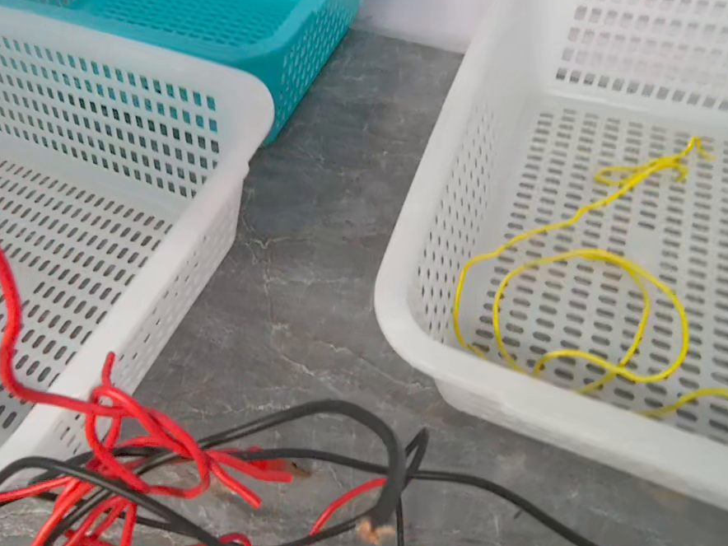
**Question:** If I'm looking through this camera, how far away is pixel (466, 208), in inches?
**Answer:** 13.4 in

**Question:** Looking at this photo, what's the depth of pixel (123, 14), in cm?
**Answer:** 55.8 cm

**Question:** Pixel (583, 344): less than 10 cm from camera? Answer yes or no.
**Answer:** no

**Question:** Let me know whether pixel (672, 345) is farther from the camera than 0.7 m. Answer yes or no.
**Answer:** no

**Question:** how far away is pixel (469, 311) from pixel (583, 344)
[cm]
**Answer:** 6.7 cm

